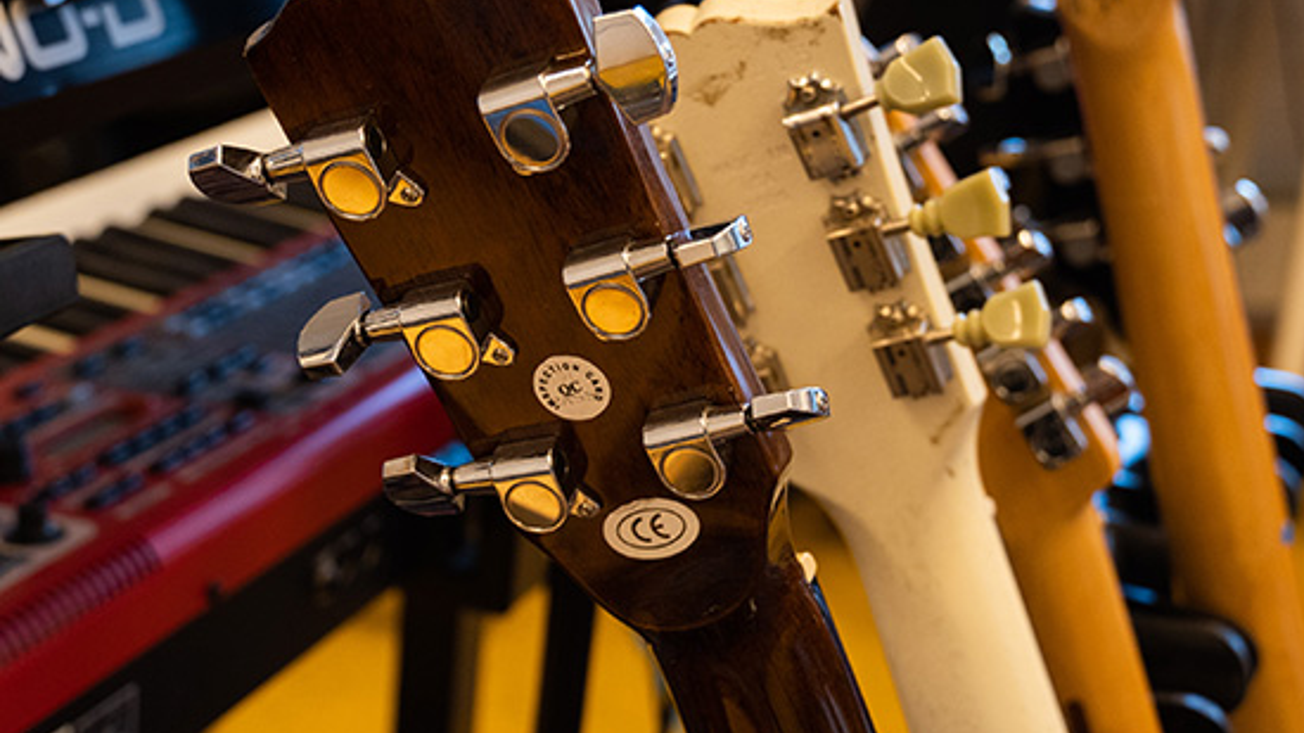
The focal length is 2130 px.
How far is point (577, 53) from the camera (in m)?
0.50
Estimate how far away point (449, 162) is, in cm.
53.8
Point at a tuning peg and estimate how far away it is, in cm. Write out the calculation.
Location: (311, 160)
Edge pixels: (190, 169), (423, 190)
Size in the image = √((423 − 190)² + (190 − 169)²) = 234 px
Physical size ≈ 5.7 cm
Distance = focal length × physical size / size in the image = 2130 × 5.7 / 234 = 51.9 cm
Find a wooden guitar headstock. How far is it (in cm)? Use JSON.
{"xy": [525, 255], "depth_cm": 55.1}
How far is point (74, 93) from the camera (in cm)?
70.0
